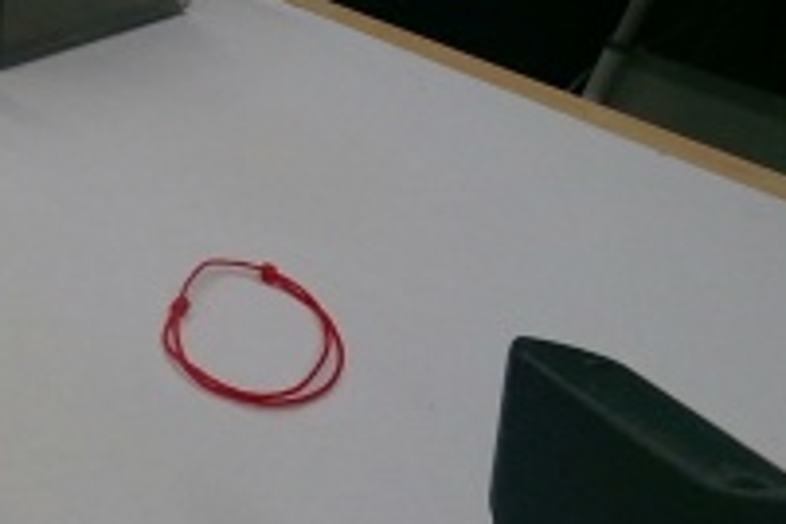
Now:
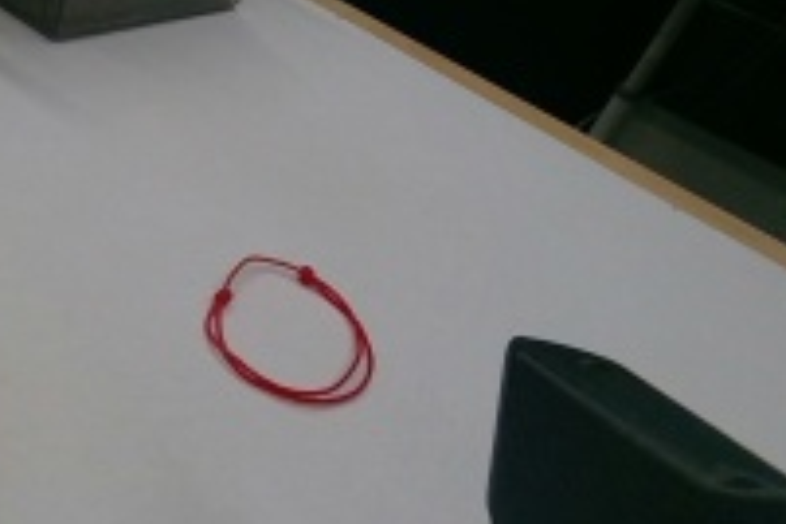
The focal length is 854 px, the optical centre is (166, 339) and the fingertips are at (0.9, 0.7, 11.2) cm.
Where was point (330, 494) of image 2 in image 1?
[302, 500]
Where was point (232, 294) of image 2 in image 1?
[190, 302]
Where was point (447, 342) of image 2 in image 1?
[423, 324]
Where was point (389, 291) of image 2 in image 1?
[357, 279]
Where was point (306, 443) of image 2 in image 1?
[275, 447]
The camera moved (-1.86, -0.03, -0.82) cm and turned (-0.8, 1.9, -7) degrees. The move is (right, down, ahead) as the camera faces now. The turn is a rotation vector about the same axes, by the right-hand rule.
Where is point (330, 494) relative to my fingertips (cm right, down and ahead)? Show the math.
In image 1: (302, 500)
Lens distortion: small
Without the rotation = (302, 500) rotated by (0.8, -1.9, 7) degrees = (253, 501)
Parallax in x = 253 - 330 = -77 px
Pixels from centre = 253 - 166 = 87 px
Depth = (focal length · move right - pixels from centre · move ahead) / parallax = (854 · (-1.86) - 87 · (-0.82)) / (-77) = (-1588.44 - (-71.34)) / (-77) = -1517.1 / (-77) = 19.7 cm
Right of the camera = (x - centre x) · depth / focal length = (330 - 166) · 19.7 / 854 = 3.8 cm
Down from the camera = (y - centre y) · depth / focal length = (494 - 339) · 19.7 / 854 = 3.6 cm
Offset = (right, down, depth) - fingertips = (3.8, 3.6, 19.7) - (0.9, 0.7, 11.2) = (2.9, 2.9, 8.5) cm
Between the fingers? no
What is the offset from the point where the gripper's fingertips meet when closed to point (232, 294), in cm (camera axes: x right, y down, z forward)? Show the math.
In image 1: (190, 302)
Lens distortion: small
Without the rotation = (190, 302) rotated by (0.8, -1.9, 7) degrees = (167, 292)
Parallax in x = 167 - 232 = -65 px
Pixels from centre = 167 - 166 = 1 px
Depth = (focal length · move right - pixels from centre · move ahead) / parallax = (854 · (-1.86) - 1 · (-0.82)) / (-65) = (-1588.44 - (-0.82)) / (-65) = -1587.62 / (-65) = 24.4 cm
Right of the camera = (x - centre x) · depth / focal length = (232 - 166) · 24.4 / 854 = 1.9 cm
Down from the camera = (y - centre y) · depth / focal length = (294 - 339) · 24.4 / 854 = -1.3 cm
Offset = (right, down, depth) - fingertips = (1.9, -1.3, 24.4) - (0.9, 0.7, 11.2) = (1.0, -2.0, 13.2) cm
Between the fingers? no
